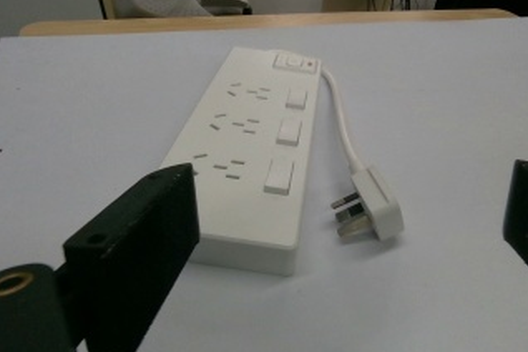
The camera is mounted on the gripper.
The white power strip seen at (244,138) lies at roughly 23.7 cm from the camera.
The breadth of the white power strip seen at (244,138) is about 8.3 cm.
